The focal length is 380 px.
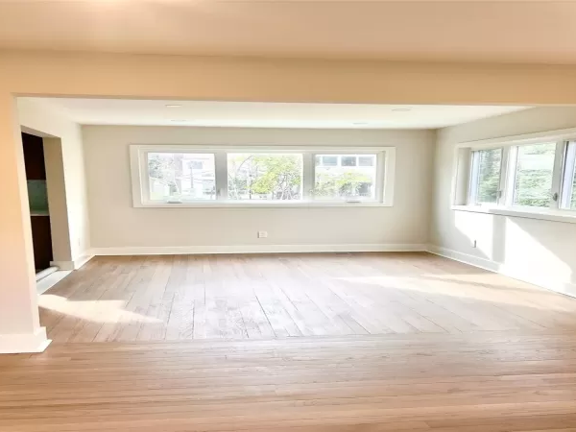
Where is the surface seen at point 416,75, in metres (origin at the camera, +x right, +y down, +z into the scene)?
(0.89, -0.98, 2.63)

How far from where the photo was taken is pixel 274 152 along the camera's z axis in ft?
20.7

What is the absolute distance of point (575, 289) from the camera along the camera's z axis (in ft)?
12.9

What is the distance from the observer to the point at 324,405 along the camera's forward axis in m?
2.13

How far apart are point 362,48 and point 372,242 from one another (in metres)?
4.58

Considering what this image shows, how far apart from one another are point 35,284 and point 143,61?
1752mm

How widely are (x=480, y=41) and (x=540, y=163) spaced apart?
2948mm

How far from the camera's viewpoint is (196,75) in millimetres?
2542

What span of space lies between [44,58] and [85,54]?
0.25 meters

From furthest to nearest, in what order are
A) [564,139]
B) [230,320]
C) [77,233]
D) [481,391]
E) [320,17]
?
[77,233]
[564,139]
[230,320]
[481,391]
[320,17]

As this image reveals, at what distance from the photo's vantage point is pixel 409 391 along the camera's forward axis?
7.38ft

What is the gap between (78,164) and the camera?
561 centimetres

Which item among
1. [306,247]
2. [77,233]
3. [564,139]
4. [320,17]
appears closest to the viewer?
[320,17]

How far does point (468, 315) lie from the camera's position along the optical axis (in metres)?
3.45

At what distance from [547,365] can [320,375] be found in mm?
1557

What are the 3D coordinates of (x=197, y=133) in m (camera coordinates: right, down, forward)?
(-1.42, -1.29, 6.08)

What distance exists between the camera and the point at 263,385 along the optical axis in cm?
233

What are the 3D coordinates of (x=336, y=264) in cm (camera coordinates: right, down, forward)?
(72, 71, 558)

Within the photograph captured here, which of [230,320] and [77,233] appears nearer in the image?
[230,320]

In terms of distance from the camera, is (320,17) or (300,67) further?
(300,67)

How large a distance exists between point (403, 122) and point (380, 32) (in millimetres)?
3563

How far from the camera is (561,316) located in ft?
11.1
